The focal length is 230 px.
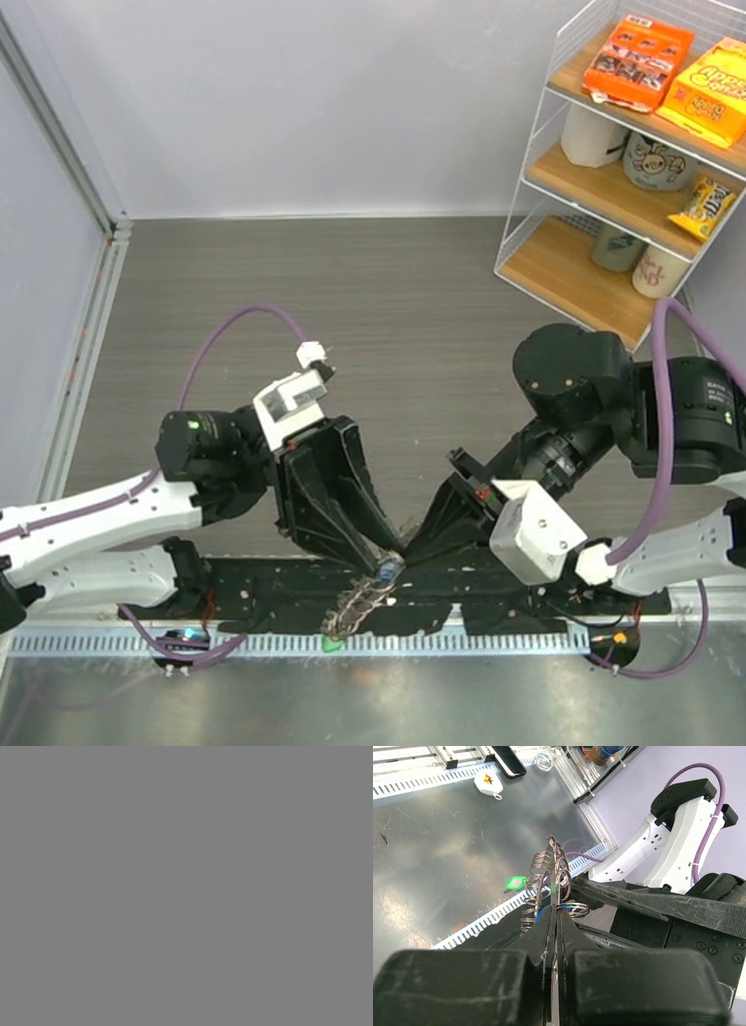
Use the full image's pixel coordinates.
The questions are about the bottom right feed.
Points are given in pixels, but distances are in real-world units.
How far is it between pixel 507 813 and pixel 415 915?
13.81 inches

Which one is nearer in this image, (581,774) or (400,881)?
(400,881)

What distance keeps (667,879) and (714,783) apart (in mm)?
392

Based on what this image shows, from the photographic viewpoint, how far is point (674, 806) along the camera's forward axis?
0.410 metres

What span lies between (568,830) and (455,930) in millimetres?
449

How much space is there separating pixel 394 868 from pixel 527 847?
0.314 meters

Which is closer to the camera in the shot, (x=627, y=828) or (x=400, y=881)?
(x=400, y=881)

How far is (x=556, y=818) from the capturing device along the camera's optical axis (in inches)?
28.70

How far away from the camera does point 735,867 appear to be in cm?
61.2

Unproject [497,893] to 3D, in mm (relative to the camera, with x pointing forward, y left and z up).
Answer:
(563, 155, -20)

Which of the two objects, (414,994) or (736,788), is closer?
(414,994)

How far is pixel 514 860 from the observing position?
0.611m

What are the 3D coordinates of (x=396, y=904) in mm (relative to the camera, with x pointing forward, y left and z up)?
(451, 327, -38)

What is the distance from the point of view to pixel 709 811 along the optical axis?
362 millimetres

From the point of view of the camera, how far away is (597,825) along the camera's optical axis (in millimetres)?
812

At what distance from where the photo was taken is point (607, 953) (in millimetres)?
36

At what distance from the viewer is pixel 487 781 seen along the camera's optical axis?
0.604 meters
